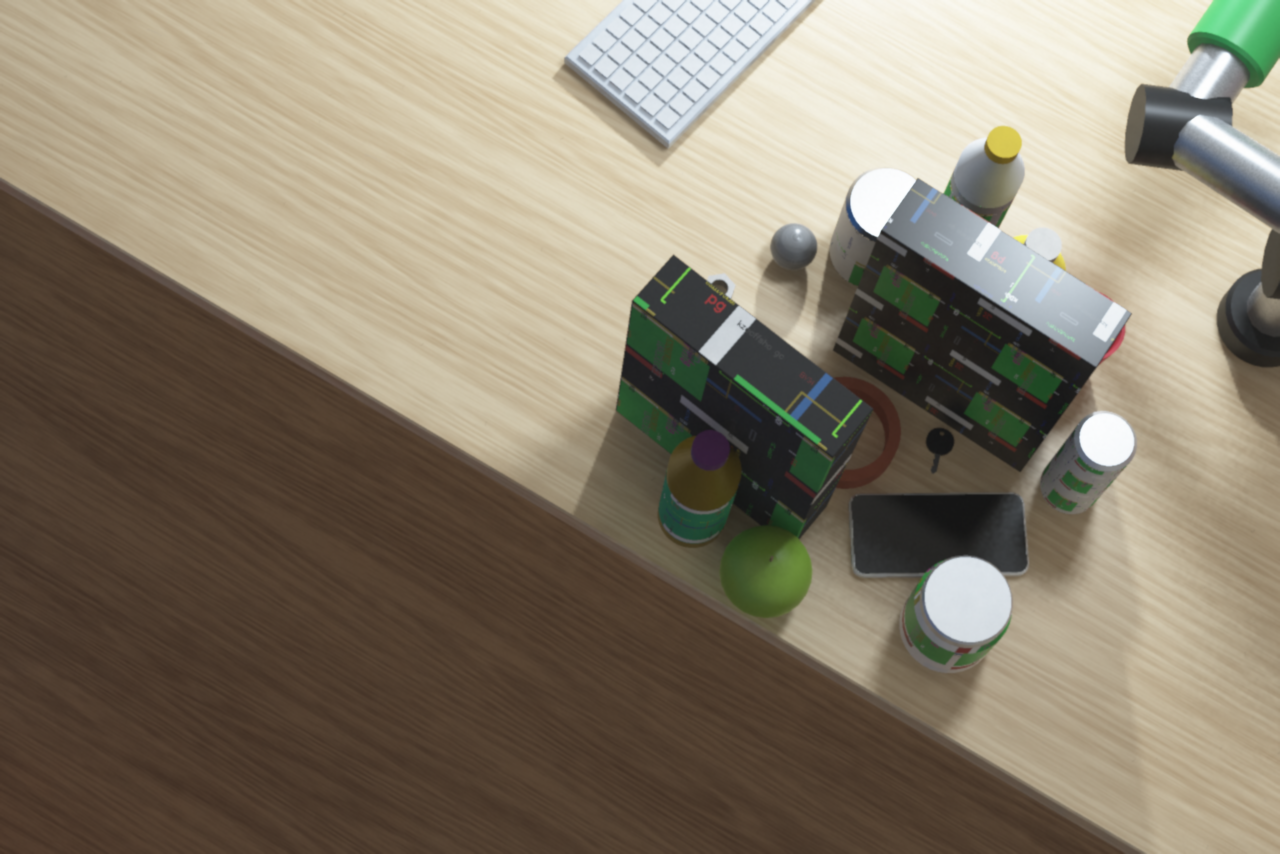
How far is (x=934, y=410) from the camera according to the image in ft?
6.56

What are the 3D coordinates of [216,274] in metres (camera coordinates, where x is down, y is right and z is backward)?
(-0.136, -0.379, -2.015)

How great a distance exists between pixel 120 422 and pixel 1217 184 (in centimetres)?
152.8

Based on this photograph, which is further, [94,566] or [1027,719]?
[94,566]

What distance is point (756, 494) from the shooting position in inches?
75.22

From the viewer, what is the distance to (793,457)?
5.827 ft

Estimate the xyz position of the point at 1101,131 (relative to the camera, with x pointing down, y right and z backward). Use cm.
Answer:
(-27.7, 43.3, -211.3)

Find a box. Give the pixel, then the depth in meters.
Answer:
[737,396], 1.754 meters

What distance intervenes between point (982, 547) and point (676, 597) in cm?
87.5

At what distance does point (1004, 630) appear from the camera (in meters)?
1.87

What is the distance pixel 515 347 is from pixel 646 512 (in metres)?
0.19

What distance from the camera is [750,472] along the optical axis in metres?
1.88

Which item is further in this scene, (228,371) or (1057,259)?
(228,371)

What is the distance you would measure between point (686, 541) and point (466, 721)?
869 millimetres

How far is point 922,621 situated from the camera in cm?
186.6

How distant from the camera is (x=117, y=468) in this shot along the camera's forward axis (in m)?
2.81

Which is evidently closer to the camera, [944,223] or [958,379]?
[944,223]

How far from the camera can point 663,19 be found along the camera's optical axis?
6.904ft
